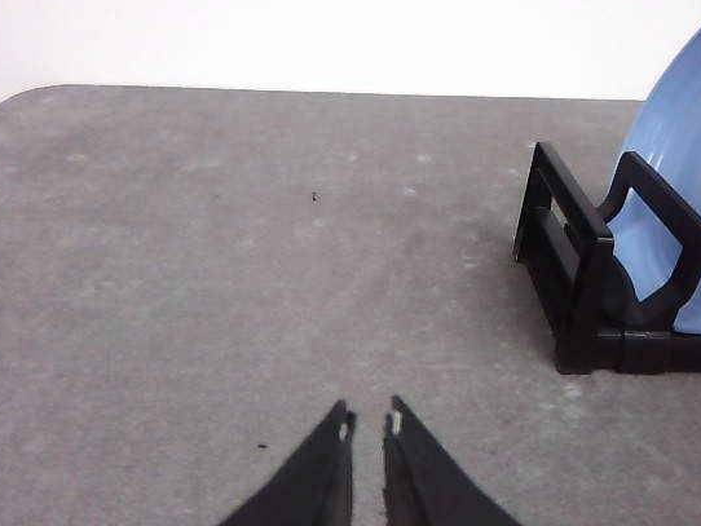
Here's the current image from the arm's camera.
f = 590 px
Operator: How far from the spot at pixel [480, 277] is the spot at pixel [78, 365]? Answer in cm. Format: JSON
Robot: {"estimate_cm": 23.6}
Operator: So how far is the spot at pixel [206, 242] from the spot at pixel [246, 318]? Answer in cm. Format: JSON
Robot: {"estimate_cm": 9.5}
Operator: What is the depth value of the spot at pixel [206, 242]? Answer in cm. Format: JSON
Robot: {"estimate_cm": 40.8}
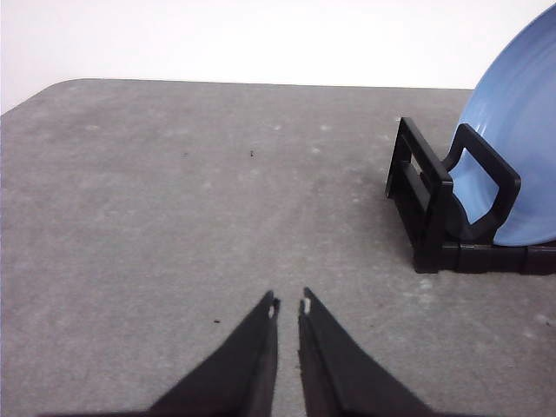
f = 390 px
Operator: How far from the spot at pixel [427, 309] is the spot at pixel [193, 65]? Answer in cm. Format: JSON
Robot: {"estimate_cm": 59.3}
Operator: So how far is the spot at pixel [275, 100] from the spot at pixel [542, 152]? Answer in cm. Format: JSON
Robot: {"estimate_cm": 40.9}
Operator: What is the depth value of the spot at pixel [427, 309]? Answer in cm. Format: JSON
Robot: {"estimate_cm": 27.3}
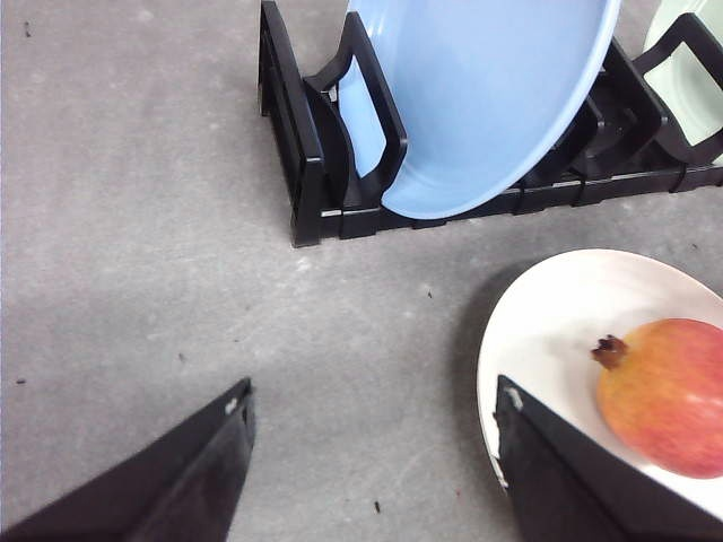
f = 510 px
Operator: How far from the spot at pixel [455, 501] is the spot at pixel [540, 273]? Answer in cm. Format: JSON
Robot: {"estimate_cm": 14.3}
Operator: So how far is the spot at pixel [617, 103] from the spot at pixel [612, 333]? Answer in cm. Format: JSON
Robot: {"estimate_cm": 16.0}
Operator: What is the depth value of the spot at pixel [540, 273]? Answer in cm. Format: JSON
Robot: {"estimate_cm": 32.0}
